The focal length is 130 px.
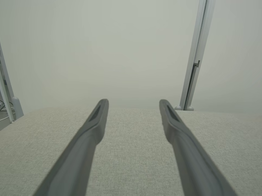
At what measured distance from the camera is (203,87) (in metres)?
0.710

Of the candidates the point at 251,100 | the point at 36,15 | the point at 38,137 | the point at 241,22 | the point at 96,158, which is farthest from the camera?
the point at 251,100

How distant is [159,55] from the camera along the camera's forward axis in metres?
0.658

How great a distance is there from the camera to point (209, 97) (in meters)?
0.731

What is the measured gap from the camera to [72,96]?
0.804 metres

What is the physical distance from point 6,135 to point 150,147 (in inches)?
14.01

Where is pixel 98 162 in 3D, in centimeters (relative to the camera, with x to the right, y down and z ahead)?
(-6.0, 12.1, 25.5)

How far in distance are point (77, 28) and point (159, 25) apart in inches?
15.39

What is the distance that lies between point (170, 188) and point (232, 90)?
2.364 ft

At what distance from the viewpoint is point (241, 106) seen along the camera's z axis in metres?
0.735

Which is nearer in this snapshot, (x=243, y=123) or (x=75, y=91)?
(x=243, y=123)

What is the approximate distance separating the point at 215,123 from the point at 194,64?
39.5cm

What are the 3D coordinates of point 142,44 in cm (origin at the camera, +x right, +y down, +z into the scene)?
(5.8, -26.3, 64.4)

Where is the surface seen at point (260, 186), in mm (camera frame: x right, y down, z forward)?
(218, 150, 206)

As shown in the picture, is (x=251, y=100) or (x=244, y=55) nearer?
(x=244, y=55)

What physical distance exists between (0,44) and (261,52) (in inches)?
53.17

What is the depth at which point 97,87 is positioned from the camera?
0.764 metres

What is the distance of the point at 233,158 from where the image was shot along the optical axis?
0.845ft

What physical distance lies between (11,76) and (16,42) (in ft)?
0.695

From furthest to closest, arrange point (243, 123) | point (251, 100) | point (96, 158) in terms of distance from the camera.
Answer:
point (251, 100)
point (243, 123)
point (96, 158)

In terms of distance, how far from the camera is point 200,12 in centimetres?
56.4

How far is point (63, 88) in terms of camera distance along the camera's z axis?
0.786 m

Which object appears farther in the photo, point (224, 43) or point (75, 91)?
point (75, 91)
